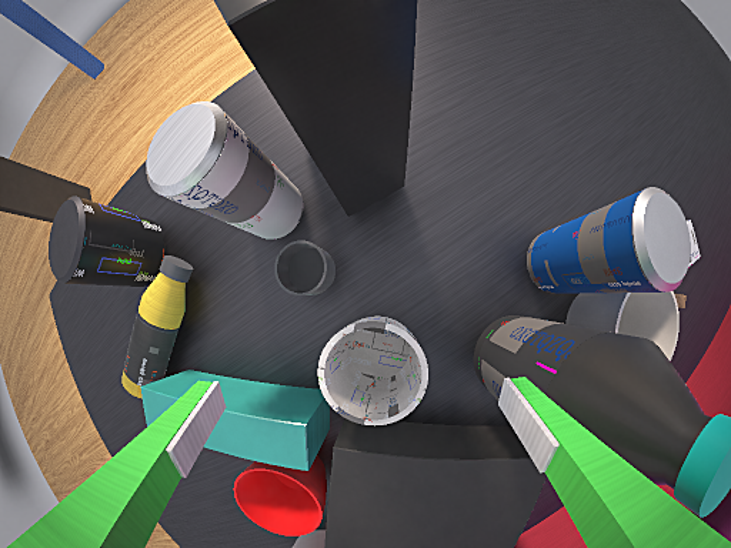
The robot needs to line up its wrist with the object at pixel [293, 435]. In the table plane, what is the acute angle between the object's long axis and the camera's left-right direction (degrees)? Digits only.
1

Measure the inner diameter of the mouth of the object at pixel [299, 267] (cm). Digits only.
3.6

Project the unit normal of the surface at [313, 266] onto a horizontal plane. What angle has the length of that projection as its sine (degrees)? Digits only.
0

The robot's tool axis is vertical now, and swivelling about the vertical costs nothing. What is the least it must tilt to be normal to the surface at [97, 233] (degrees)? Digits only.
90

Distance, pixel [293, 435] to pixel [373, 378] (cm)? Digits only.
8.3

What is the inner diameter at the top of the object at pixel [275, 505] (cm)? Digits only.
7.0

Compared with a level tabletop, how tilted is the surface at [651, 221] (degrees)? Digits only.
0

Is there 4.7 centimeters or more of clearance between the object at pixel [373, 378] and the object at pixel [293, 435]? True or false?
false

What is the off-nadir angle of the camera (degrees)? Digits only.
6

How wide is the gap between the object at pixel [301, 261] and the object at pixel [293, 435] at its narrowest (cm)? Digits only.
7.9

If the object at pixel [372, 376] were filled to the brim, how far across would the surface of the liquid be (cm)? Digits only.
5.4

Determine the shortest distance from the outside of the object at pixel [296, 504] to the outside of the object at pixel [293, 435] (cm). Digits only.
1.3

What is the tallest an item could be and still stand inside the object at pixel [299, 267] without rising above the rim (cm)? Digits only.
2.4

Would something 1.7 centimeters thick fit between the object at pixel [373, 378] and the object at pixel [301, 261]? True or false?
true

